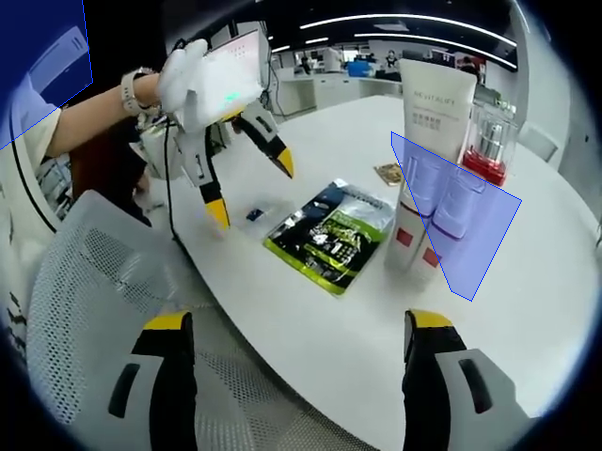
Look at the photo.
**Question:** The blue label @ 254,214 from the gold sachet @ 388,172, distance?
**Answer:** 23 centimeters

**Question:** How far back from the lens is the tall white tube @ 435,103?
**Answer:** 10 centimeters

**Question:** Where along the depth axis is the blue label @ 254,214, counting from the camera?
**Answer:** 29 centimeters

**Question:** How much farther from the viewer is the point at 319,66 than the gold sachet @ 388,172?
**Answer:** 300 centimeters

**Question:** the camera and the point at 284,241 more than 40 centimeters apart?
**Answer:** nope

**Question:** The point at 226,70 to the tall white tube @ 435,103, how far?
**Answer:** 15 centimeters

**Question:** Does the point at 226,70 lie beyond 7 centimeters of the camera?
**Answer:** yep

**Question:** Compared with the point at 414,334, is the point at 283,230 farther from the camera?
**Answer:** yep

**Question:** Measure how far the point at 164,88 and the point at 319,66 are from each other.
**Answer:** 473 centimeters

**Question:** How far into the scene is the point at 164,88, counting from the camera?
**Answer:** 9 centimeters

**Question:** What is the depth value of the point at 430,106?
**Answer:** 10 centimeters

